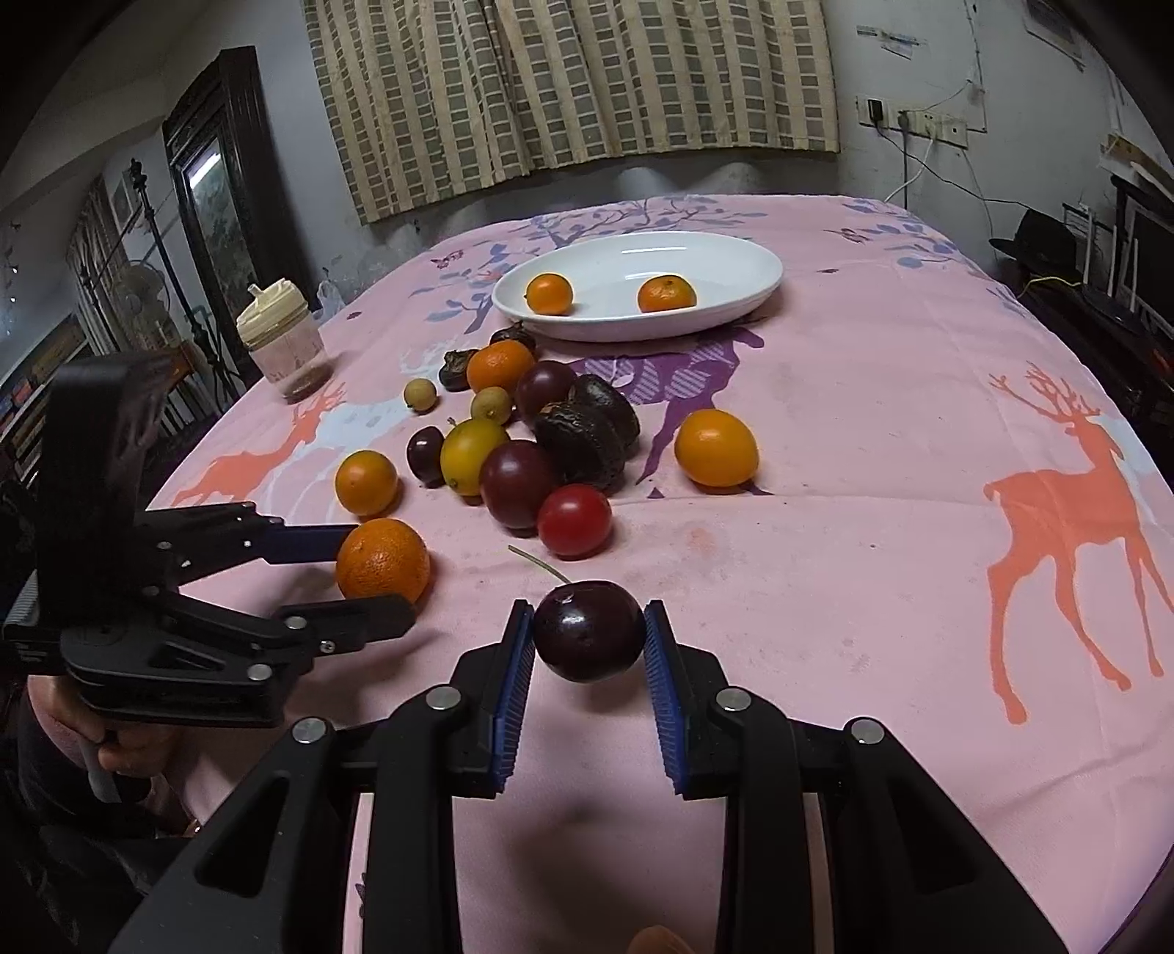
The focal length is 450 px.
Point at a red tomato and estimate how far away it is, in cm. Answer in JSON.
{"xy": [577, 514], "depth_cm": 17.7}
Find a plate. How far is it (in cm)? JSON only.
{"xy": [731, 273], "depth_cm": 36.6}
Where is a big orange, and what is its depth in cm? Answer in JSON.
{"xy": [385, 555], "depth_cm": 17.1}
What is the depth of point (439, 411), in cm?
31.0
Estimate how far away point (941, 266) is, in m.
0.34
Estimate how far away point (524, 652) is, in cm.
10.3
